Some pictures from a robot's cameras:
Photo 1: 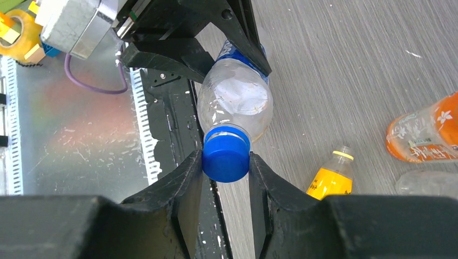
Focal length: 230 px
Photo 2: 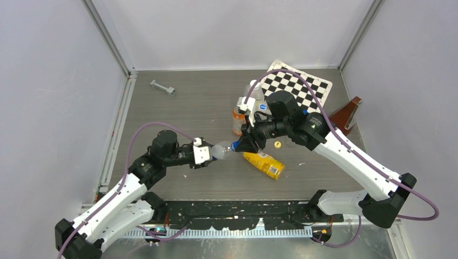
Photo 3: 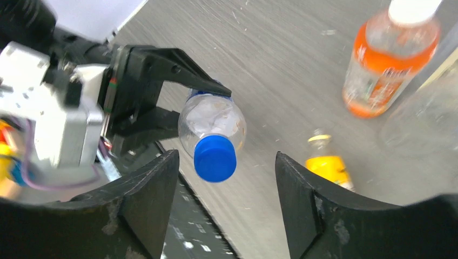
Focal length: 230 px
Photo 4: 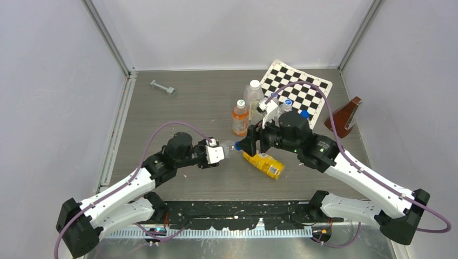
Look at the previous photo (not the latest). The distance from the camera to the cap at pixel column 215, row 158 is 16.0 cm.
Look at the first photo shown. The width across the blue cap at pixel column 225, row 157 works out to 2.7 cm.
